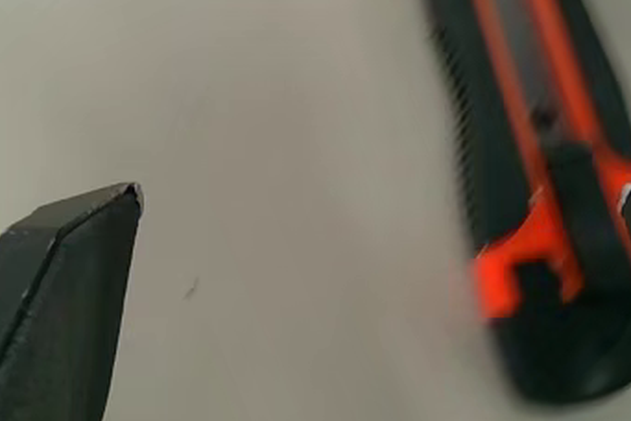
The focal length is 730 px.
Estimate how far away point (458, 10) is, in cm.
15.5
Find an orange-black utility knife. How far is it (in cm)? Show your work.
Position in the image: (550, 150)
Edge pixels: (452, 90), (607, 59)
Size in pixels = sqrt((607 - 452)**2 + (90 - 59)**2) = 158 px
Actual size ~ 3.4 cm
Distance from the camera = focal length * actual size / size in pixels = 730 * 3.4 / 158 = 15.7 cm
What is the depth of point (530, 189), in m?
0.143
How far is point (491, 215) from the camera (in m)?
0.143
